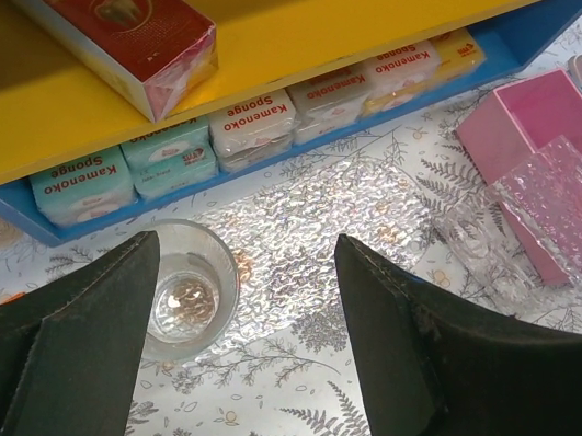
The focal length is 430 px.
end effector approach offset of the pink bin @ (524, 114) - 23.0 cm.
